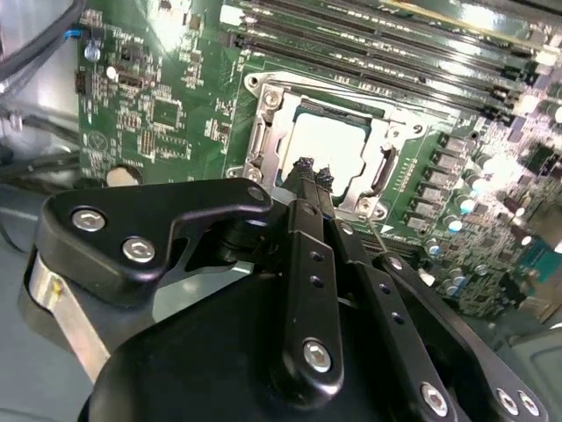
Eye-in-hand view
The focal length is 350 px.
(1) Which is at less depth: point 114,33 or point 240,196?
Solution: Point 240,196.
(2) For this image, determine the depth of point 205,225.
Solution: Approx. 0.096 m.
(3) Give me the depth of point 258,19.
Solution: Approx. 0.169 m.
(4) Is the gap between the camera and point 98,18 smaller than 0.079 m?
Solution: No.
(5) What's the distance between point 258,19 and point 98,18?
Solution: Approx. 0.084 m.
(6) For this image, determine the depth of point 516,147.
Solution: Approx. 0.193 m.
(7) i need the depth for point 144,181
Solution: Approx. 0.221 m.
